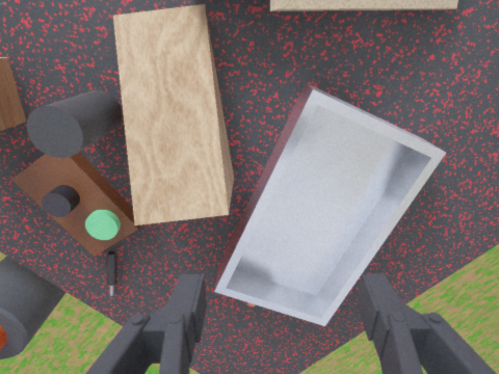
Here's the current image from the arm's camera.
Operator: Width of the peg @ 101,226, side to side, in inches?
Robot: approximately 1.1 inches
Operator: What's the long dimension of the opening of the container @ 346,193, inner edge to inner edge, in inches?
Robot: approximately 7.6 inches
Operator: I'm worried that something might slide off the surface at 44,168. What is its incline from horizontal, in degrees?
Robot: approximately 0 deg
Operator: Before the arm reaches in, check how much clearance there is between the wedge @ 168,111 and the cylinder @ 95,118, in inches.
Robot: approximately 0.6 inches
